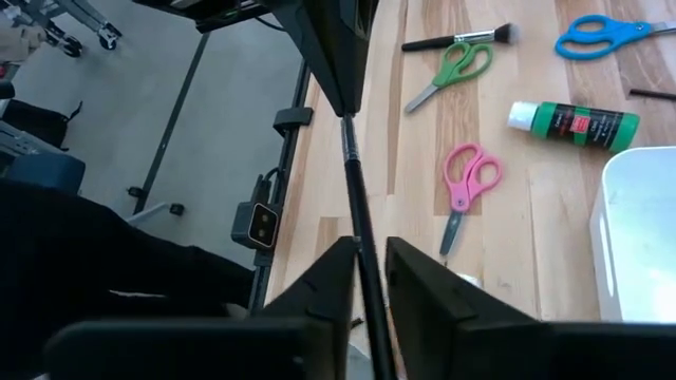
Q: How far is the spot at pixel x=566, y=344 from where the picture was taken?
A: Roughly 0.03 m.
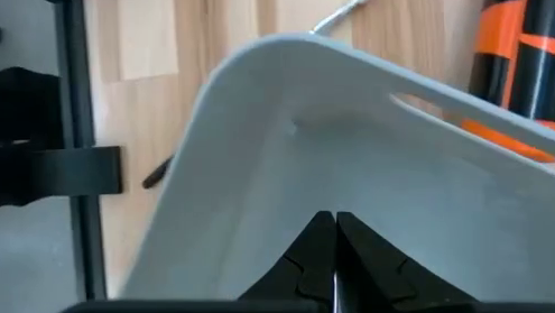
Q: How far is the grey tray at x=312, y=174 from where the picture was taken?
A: Roughly 0.16 m.
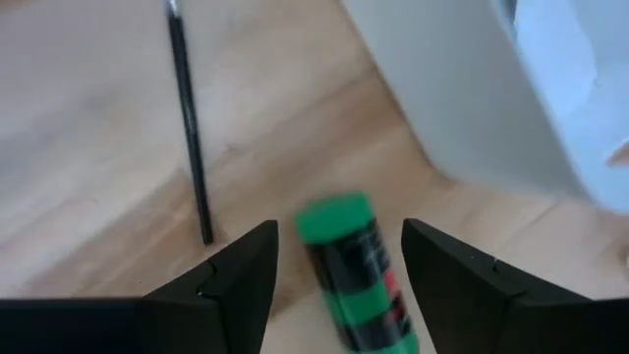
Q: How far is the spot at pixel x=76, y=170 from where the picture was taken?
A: Roughly 0.14 m.
